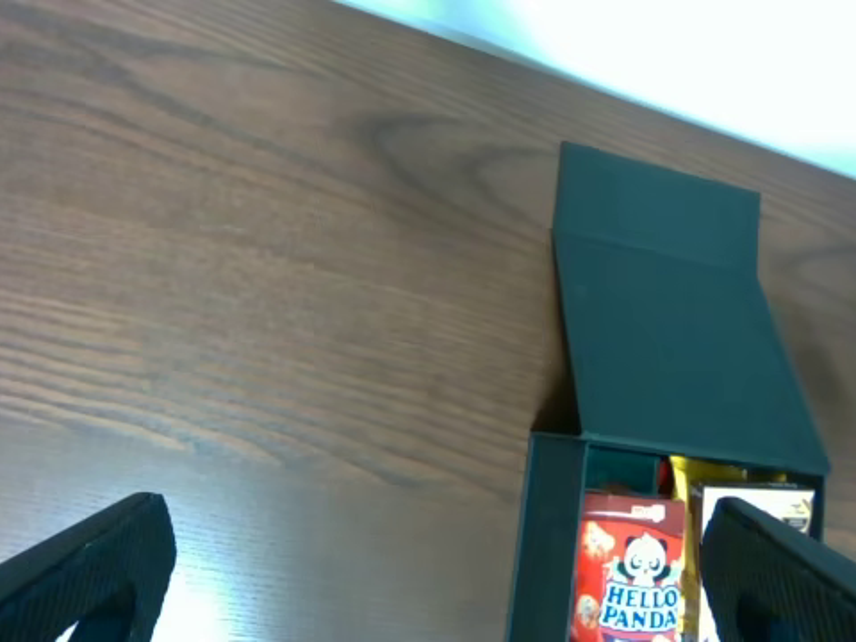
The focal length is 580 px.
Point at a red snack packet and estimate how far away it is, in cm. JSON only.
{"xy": [628, 591], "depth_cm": 35.3}
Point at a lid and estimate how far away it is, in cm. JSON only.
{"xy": [687, 391], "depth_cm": 41.5}
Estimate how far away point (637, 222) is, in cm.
49.0
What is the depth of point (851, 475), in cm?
51.6
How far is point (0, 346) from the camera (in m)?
0.37
